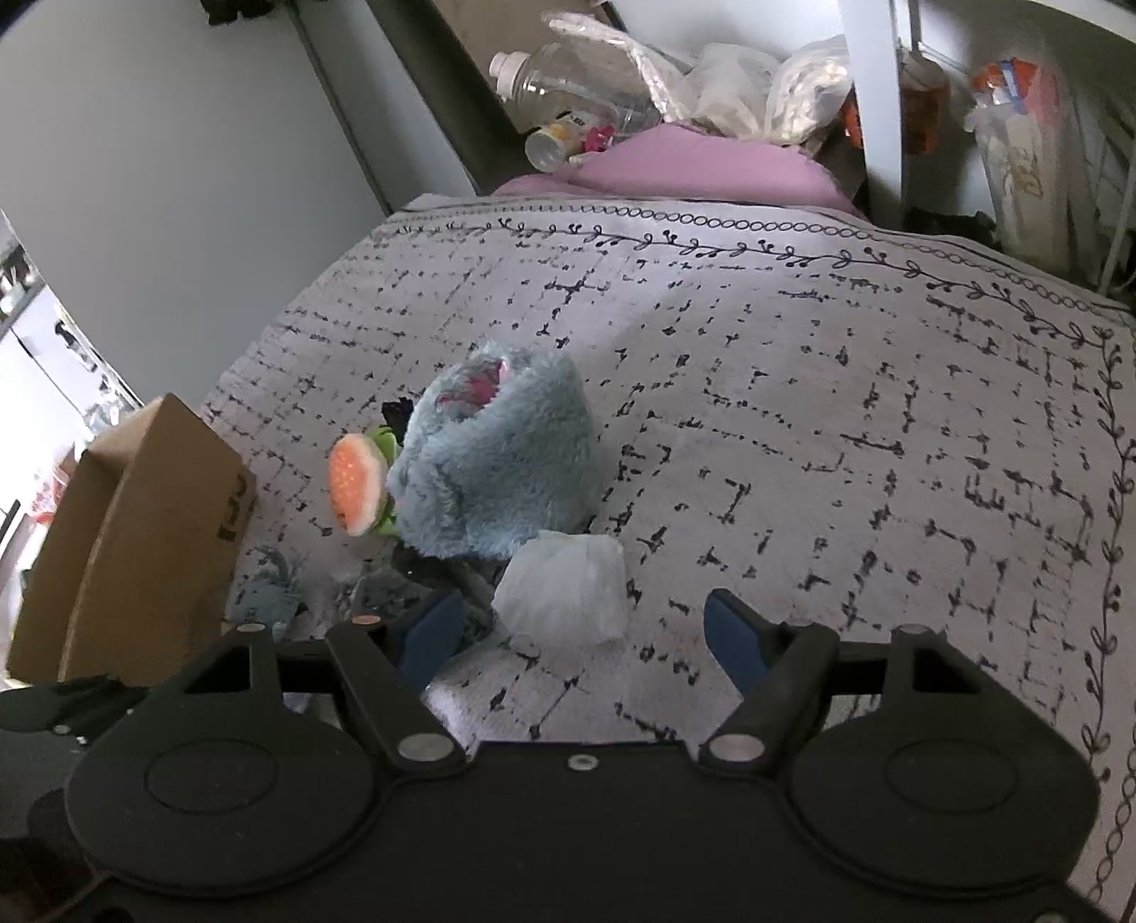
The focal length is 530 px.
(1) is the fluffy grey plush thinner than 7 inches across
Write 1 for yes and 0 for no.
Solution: 1
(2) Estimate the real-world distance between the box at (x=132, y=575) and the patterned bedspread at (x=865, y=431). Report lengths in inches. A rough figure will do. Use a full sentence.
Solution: The distance of the box at (x=132, y=575) from the patterned bedspread at (x=865, y=431) is about 15 inches.
